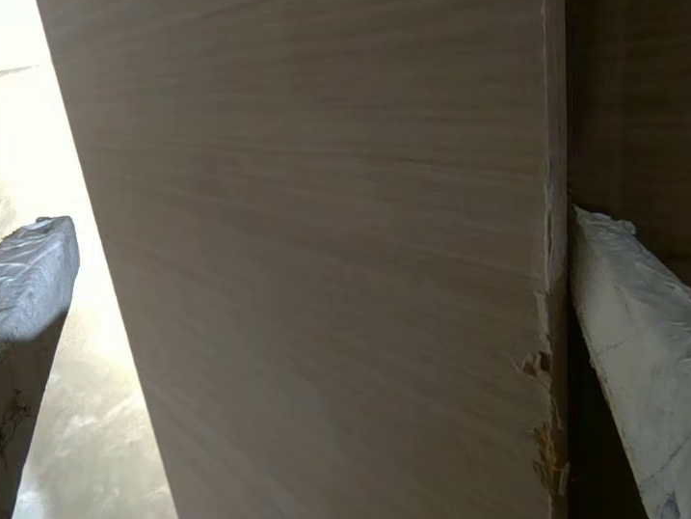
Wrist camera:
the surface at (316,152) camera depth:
16 centimetres
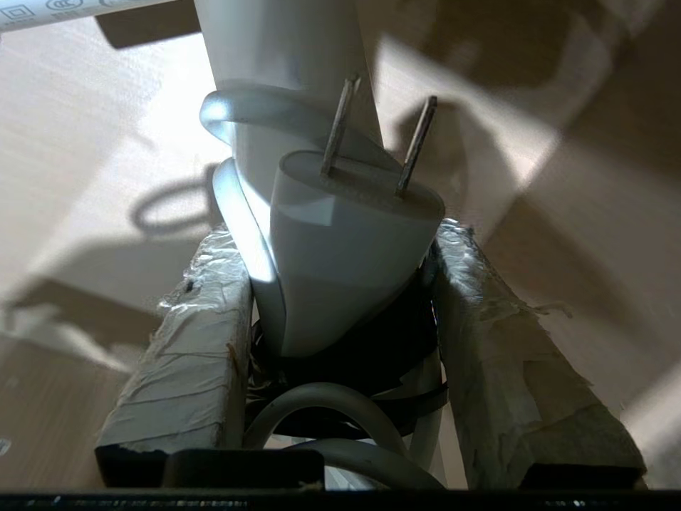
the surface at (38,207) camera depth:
22 centimetres
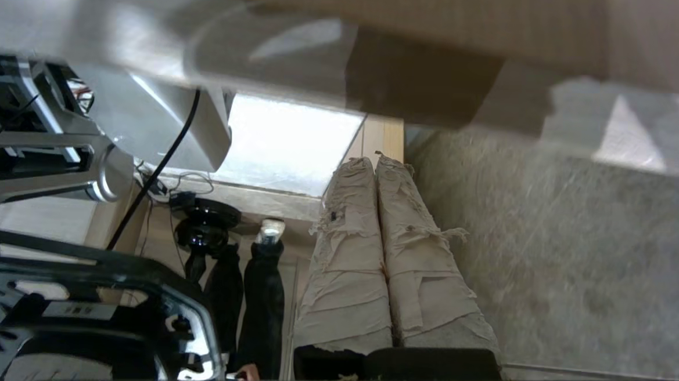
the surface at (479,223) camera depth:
59 centimetres
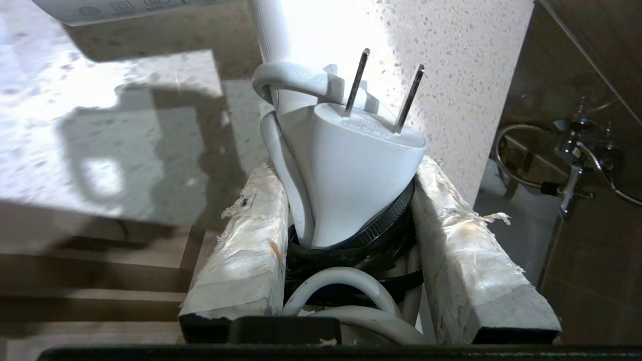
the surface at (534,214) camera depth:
91 centimetres
